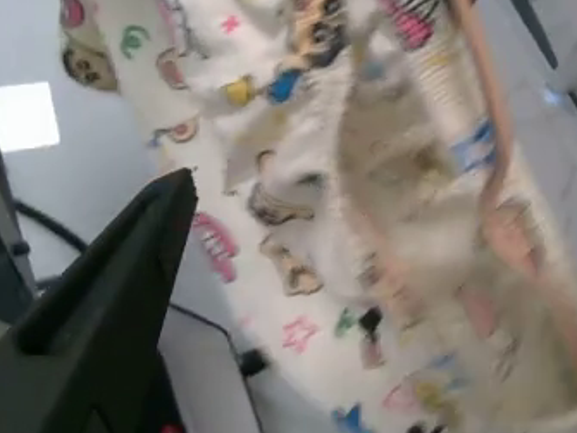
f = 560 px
Estimate the distance that separates the spot at pixel [555, 195] and the spot at pixel [42, 261]. Give it in metres. Roughly is fine. Return JSON.
Answer: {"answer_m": 1.2}
Compute the depth of the spot at pixel [50, 242] in camera coordinates. Give it in metres. Roughly is fine. Return JSON.
Answer: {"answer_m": 1.2}
Find the depth of the spot at pixel [42, 261]. Give it in metres. Roughly is fine. Return JSON.
Answer: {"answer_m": 1.2}
Please report the distance between the lens and the spot at pixel [90, 225]. Give it in metres. Roughly is fine. Return JSON.
Answer: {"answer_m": 1.2}
What's the depth to the spot at pixel [555, 195], in metres? Roughly is fine. Return JSON.
Answer: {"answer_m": 1.4}
Of the spot at pixel [538, 88] and the spot at pixel [99, 109], is the latter farther from the camera? Return JSON.
Answer: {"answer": false}
camera to the spot at pixel [42, 161] distance pls
Give it in metres. Roughly is fine. Return JSON.
Answer: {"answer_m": 1.3}
